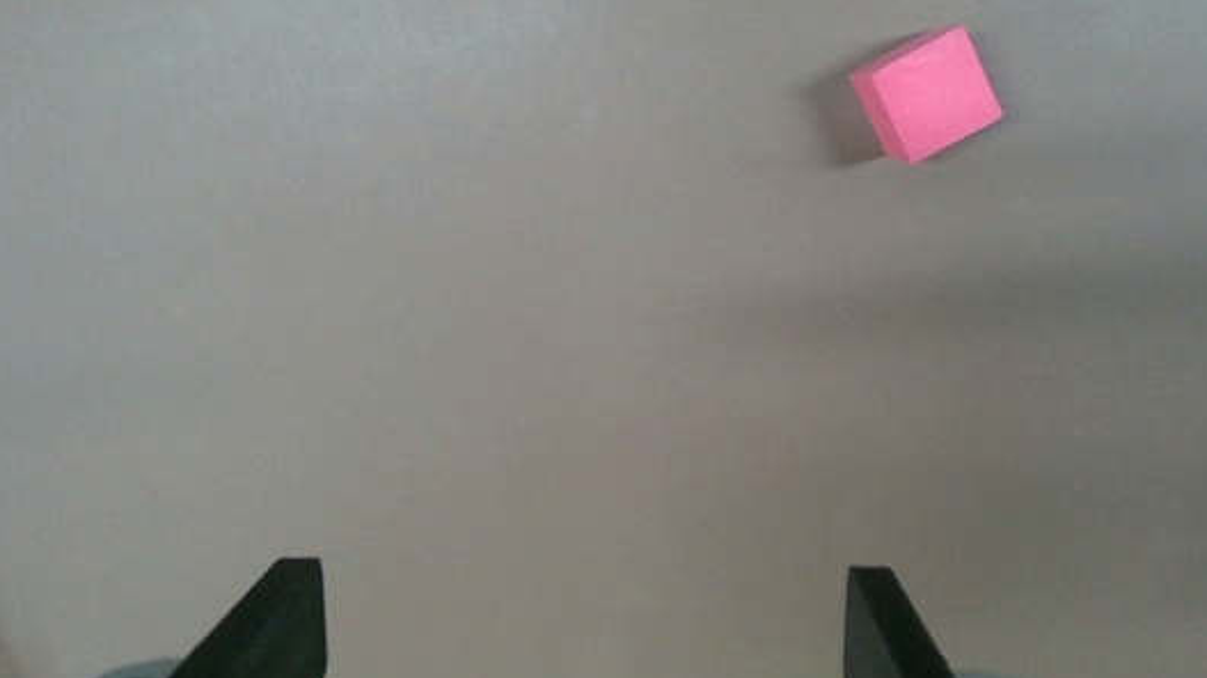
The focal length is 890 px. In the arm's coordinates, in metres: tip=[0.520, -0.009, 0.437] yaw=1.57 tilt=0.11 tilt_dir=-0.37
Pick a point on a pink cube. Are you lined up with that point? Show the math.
Pink cube: at (926, 97)
Where the gripper would land: (651, 250)
Error right in the picture ≈ 0.162 m
Error up in the picture ≈ 0.097 m
Picture right, in the arm's axes = (cos(yaw), sin(yaw)) = (cos(1.57), sin(1.57)) = (0.001, 1.000)
Picture up, in the arm's axes = (-sin(yaw), cos(yaw)) = (-1.000, 0.001)
Move = error right × picture right + error up × picture up = 0.162 × (0.001, 1.000) + 0.097 × (-1.000, 0.001) = (-0.097, 0.162) m
Target = tip + move = (0.520, -0.009) + (-0.097, 0.162) = (0.423, 0.153) m
Distance to move = √((-0.097)² + 0.162²) = 0.189 m
Lined up (within 0.02 m)? 0.189 ≥ 0.02, so no
